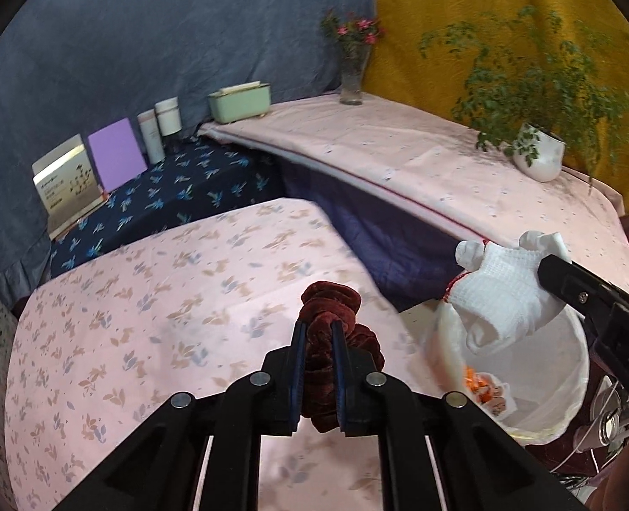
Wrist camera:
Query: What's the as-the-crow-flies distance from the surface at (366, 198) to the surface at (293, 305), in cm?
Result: About 44.4cm.
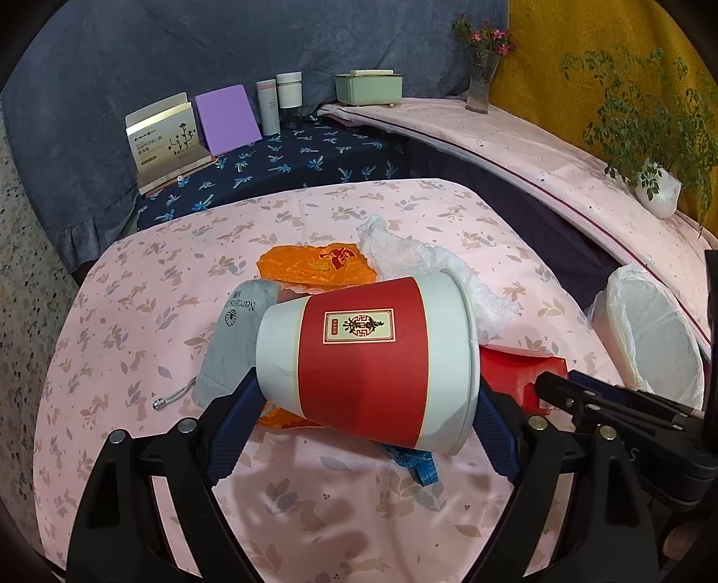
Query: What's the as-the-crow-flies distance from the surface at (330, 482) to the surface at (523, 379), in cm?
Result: About 14.7cm.
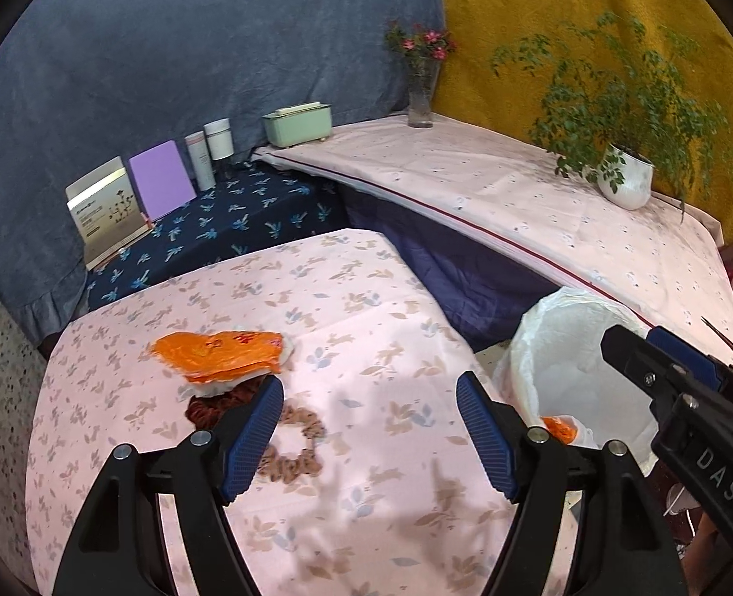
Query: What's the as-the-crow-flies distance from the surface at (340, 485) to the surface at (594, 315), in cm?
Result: About 38.5cm.
